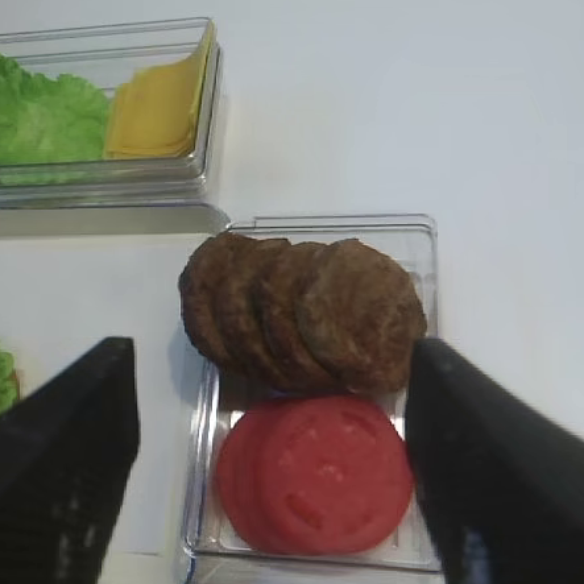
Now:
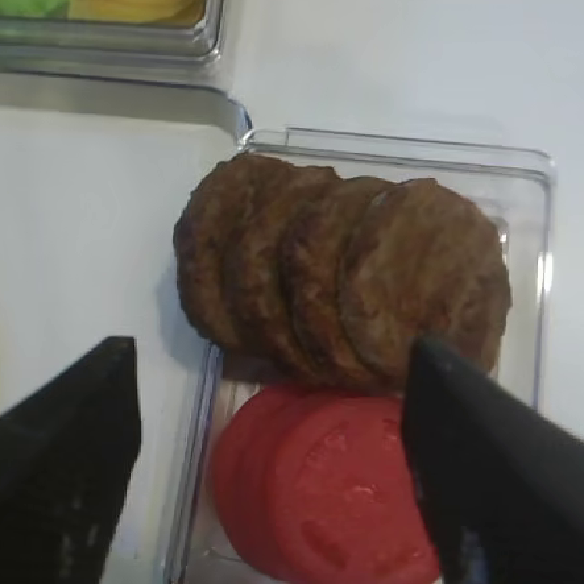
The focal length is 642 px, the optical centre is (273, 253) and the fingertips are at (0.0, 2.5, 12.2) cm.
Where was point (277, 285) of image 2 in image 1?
[251, 309]
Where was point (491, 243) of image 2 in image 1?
[405, 283]
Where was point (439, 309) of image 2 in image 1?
[370, 325]
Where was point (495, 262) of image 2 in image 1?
[409, 296]
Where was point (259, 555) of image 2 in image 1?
[254, 530]
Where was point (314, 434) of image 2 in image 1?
[290, 428]
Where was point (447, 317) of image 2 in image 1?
[377, 331]
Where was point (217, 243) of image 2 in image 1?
[208, 286]
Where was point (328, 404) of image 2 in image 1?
[299, 404]
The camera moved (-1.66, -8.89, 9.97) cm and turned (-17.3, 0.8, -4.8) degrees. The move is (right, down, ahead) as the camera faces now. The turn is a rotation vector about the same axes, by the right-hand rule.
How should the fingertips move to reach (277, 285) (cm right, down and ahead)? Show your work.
In image 1: (251, 309)
Lens distortion: small
Corrected for the turn = (251, 309) rotated by (17.3, -0.8, 4.8) degrees = (245, 111)
Parallax in y = 111 - 285 = -174 px
Pixels from centre = 111 - 253 = -142 px
Depth = (focal length * move down - pixels from centre * move ahead) / parallax = (642 * (-8.89) - (-142) * 9.97) / (-174) = (-5707.38 - (-1415.74)) / (-174) = -4291.64 / (-174) = 24.7 cm
Right of the camera = (x - centre x) * depth / focal length = (277 - 273) * 24.7 / 642 = 0.2 cm
Down from the camera = (y - centre y) * depth / focal length = (285 - 253) * 24.7 / 642 = 1.2 cm
Offset = (right, down, depth) - fingertips = (0.2, 1.2, 24.7) - (0.0, 2.5, 12.2) = (0.2, -1.3, 12.5) cm
Between the fingers? no
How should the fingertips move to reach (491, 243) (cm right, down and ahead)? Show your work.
In image 1: (405, 283)
Lens distortion: small
Corrected for the turn = (405, 283) rotated by (17.3, -0.8, 4.8) degrees = (405, 97)
Parallax in y = 97 - 243 = -146 px
Pixels from centre = 97 - 253 = -156 px
Depth = (focal length * move down - pixels from centre * move ahead) / parallax = (642 * (-8.89) - (-156) * 9.97) / (-146) = (-5707.38 - (-1555.32)) / (-146) = -4152.06 / (-146) = 28.4 cm
Right of the camera = (x - centre x) * depth / focal length = (491 - 273) * 28.4 / 642 = 9.6 cm
Down from the camera = (y - centre y) * depth / focal length = (243 - 253) * 28.4 / 642 = -0.4 cm
Offset = (right, down, depth) - fingertips = (9.6, -0.4, 28.4) - (0.0, 2.5, 12.2) = (9.6, -2.9, 16.2) cm
Between the fingers? no
